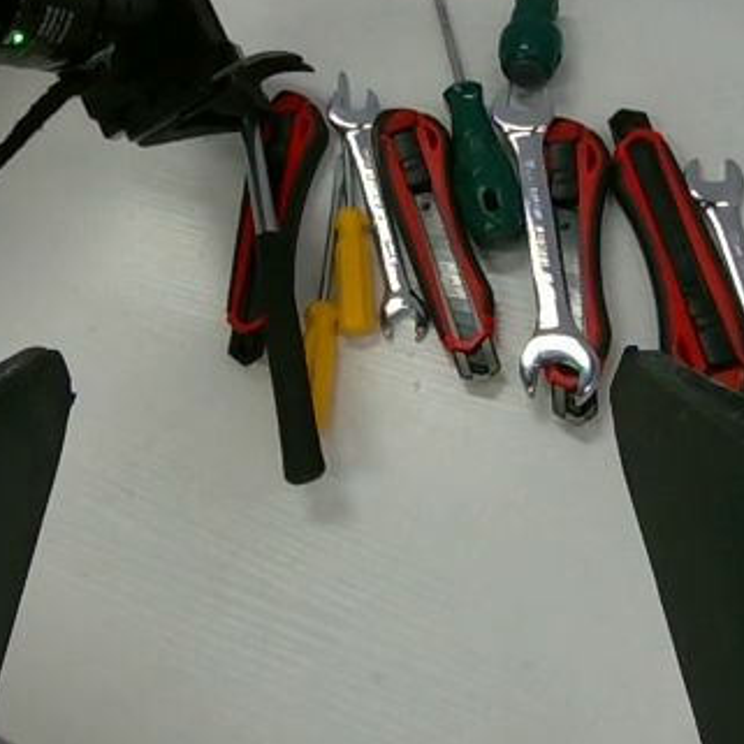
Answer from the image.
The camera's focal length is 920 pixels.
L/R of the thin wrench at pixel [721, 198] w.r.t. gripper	Right
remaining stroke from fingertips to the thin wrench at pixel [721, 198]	0.224 metres
